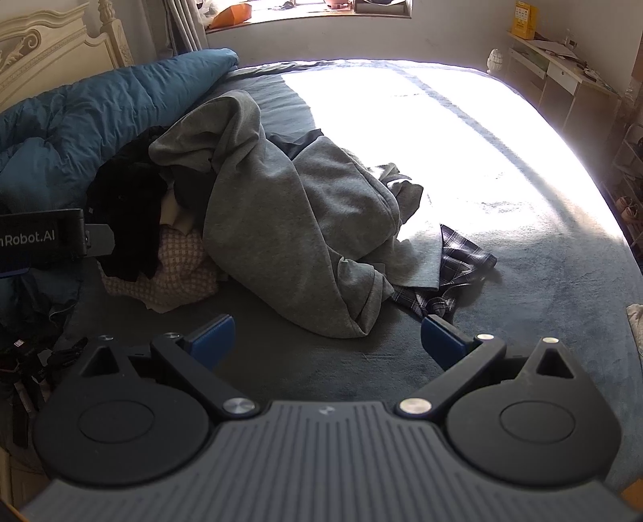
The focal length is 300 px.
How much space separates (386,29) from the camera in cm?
148.4

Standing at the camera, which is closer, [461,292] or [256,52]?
[461,292]

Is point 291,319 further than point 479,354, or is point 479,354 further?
point 291,319

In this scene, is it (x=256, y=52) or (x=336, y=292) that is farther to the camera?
(x=256, y=52)

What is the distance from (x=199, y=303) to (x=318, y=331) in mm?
232

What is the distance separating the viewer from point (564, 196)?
63.7 centimetres

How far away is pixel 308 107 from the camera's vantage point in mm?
885

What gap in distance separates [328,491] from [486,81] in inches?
59.66

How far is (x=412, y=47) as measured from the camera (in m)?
1.558

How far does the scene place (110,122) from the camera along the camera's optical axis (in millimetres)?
653

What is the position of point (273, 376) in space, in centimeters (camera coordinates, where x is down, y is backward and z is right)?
(18.5, -43.8, -8.3)

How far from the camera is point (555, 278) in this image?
49.7 centimetres

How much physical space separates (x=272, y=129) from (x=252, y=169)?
388 millimetres

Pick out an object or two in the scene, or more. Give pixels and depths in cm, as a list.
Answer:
- grey sweatshirt [289, 225]: 47.9 cm

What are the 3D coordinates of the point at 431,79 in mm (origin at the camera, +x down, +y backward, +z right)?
(-727, -1026, 427)

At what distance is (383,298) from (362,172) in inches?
9.32

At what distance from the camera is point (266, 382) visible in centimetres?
43.2

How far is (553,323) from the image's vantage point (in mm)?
442
